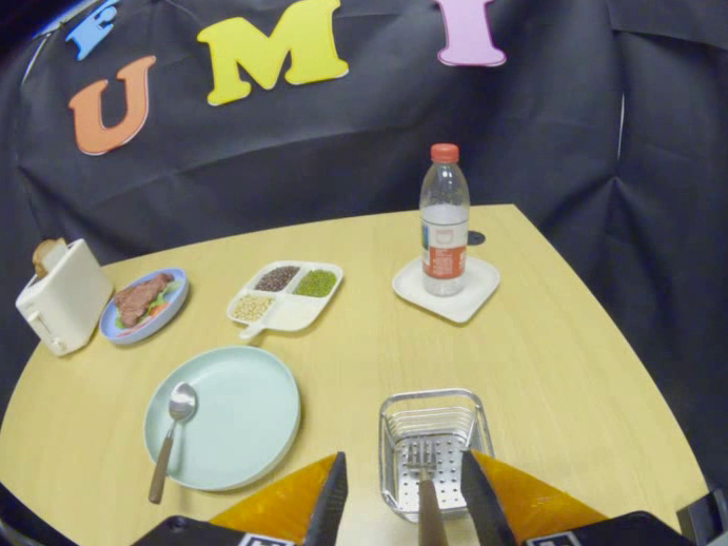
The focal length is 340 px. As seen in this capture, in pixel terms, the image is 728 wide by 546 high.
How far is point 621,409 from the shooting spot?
25.1 centimetres

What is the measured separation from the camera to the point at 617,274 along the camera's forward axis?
0.799 metres

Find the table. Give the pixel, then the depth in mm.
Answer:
(571, 365), 322 mm

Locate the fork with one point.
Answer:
(426,498)

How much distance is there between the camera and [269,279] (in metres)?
0.558

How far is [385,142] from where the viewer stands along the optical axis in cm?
79.5

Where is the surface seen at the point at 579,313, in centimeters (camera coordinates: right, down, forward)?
(29.1, 5.7, 39.1)

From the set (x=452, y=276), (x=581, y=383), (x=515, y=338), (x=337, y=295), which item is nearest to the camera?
(x=581, y=383)

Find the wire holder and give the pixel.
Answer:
(433, 446)

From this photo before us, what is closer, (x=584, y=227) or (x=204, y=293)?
(x=204, y=293)

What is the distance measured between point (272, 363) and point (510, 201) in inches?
30.91

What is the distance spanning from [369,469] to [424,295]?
0.933 ft

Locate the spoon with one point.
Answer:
(174, 431)

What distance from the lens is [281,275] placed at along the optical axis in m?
0.562

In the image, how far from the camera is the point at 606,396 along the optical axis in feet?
0.888

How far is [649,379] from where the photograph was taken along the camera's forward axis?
269 millimetres

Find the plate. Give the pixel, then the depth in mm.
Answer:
(234, 429), 313 mm

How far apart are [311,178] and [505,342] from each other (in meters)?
0.676

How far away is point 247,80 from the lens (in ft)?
2.242

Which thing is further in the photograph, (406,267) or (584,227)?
(584,227)

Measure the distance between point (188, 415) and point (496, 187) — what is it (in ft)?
2.929

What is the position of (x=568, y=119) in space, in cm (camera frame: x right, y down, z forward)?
(50.8, -49.1, 68.7)
